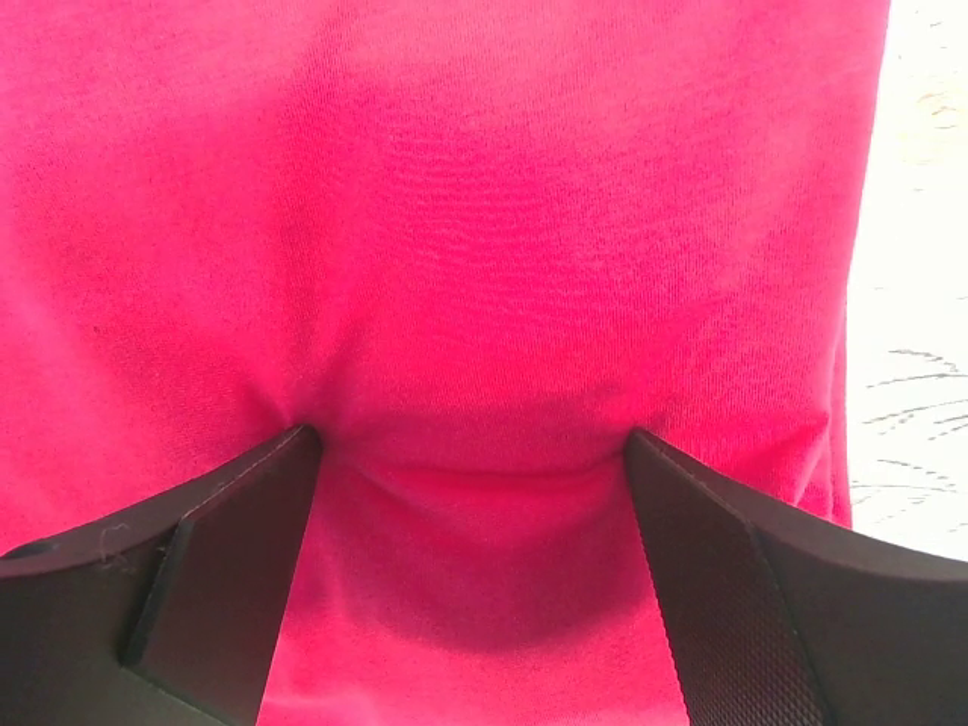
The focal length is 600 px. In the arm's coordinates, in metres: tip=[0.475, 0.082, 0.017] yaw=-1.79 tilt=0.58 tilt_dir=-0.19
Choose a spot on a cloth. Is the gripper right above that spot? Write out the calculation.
Cloth: at (475, 238)
Where the gripper would land: (466, 440)
Gap right in the image ≈ 0.002 m
Gap up in the image ≈ 0.050 m
Image right, in the arm's axes = (cos(yaw), sin(yaw)) = (cos(-1.79), sin(-1.79)) = (-0.217, -0.976)
Image up, in the arm's axes = (-sin(yaw), cos(yaw)) = (0.976, -0.217)
Move = gap right × image right + gap up × image up = 0.002 × (-0.217, -0.976) + 0.050 × (0.976, -0.217) = (0.048, -0.013) m
Target = tip + move = (0.475, 0.082) + (0.048, -0.013) = (0.523, 0.069) m
Length of the move = √(0.048² + (-0.013)²) = 0.050 m
Lined up (within 0.02 m)? 0.050 ≥ 0.02, so no
